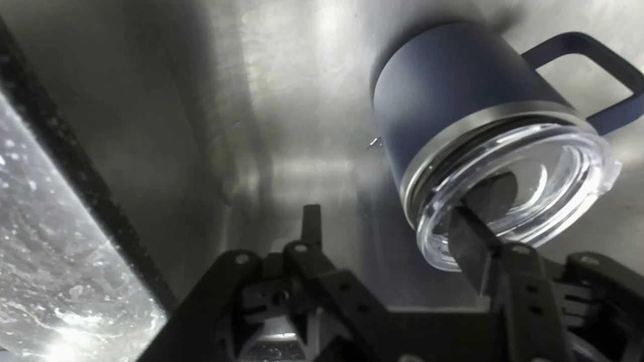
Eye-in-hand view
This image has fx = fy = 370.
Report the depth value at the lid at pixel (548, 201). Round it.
Roughly 7 inches.

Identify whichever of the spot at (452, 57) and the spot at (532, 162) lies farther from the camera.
The spot at (452, 57).

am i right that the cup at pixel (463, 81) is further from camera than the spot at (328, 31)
No.

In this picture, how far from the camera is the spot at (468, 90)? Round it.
Roughly 7 inches.

